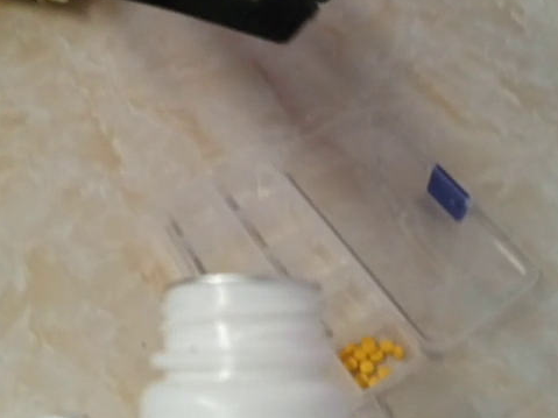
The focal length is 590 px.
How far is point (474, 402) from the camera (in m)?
0.22
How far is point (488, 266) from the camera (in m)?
0.27
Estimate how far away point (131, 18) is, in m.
0.42
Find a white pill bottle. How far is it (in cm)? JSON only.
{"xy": [246, 358], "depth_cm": 7.9}
